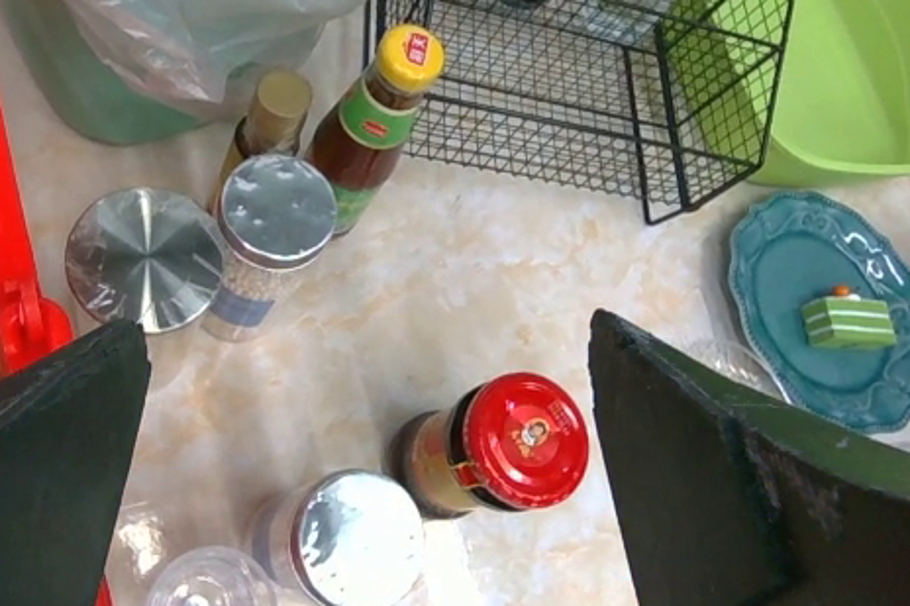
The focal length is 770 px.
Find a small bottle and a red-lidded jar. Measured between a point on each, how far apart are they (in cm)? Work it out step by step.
Small bottle: at (363, 132), depth ≈ 41.4 cm
Red-lidded jar: at (508, 450), depth ≈ 36.9 cm
Gap in the image plane ≈ 17.4 cm
Depth gap = 41.4 - 36.9 = 4.5 cm
Straight-line distance = sqrt(gap in the image plane^2 + depth gap^2) = sqrt(17.4^2 + 4.5^2) = 18.0 cm
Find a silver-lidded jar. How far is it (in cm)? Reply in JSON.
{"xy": [338, 540], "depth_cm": 31.7}
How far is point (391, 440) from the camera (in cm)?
49.4
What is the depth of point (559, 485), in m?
0.369
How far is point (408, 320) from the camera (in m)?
0.530
